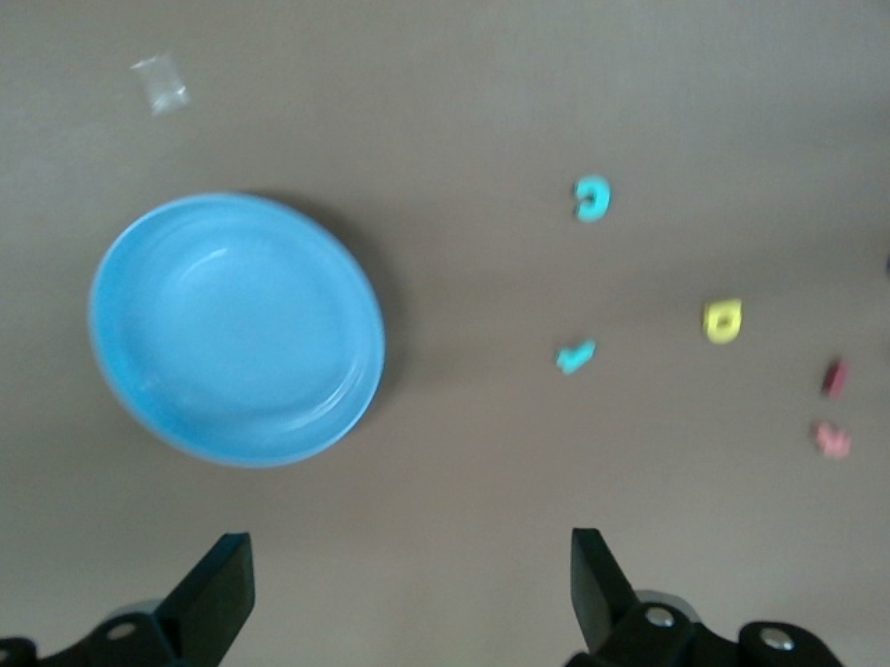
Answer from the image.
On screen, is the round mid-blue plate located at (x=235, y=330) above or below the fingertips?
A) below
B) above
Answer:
B
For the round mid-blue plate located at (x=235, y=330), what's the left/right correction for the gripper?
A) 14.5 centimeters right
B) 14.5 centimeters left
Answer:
B
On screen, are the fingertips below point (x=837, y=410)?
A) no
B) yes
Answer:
B
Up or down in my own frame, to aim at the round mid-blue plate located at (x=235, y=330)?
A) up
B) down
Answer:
A
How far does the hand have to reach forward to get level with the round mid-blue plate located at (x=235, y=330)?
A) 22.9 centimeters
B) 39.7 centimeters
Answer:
A
